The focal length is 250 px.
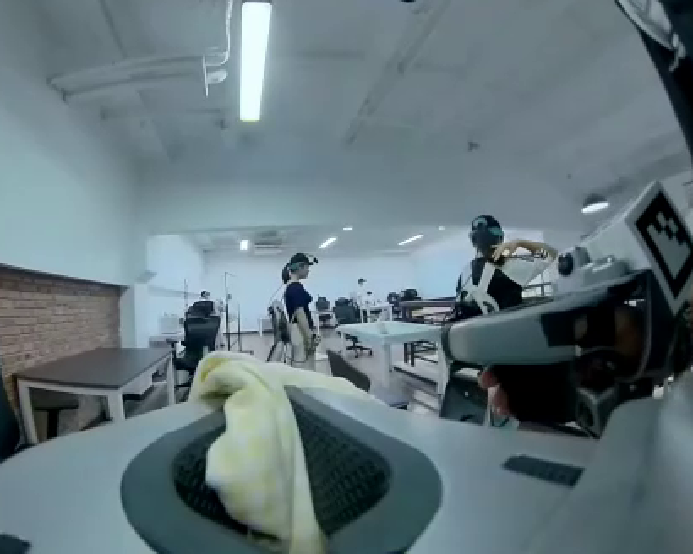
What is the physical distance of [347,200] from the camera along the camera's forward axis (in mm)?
3429

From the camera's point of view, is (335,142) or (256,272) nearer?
(335,142)

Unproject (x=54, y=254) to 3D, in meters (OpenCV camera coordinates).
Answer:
(-1.912, -0.147, 0.995)

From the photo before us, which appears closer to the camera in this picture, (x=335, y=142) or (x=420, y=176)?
(x=335, y=142)

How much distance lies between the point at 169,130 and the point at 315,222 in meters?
2.134

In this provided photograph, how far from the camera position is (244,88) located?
157.0 cm

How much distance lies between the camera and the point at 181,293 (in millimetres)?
4542

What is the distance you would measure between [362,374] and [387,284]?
456.5 centimetres

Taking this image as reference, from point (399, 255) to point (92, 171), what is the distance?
5844 millimetres

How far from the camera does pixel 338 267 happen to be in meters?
5.533

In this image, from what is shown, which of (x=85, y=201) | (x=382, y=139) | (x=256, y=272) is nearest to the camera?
(x=85, y=201)

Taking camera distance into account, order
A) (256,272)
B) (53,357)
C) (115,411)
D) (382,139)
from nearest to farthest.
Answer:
1. (115,411)
2. (53,357)
3. (382,139)
4. (256,272)

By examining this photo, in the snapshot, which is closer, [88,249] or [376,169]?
[88,249]

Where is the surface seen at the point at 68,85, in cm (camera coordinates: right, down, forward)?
(-177.3, -136.4, 79.3)

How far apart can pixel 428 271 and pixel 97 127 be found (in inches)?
255.54

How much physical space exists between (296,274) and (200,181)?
1812mm

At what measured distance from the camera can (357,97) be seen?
8.698 feet

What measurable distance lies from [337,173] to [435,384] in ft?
9.937

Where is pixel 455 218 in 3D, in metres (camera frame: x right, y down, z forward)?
(1.766, -0.908, 4.100)

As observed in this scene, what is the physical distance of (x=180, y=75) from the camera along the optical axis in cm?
119.4

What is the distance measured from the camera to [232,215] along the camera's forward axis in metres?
2.824

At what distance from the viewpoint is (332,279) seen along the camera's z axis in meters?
5.447

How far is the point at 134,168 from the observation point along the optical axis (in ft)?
7.293
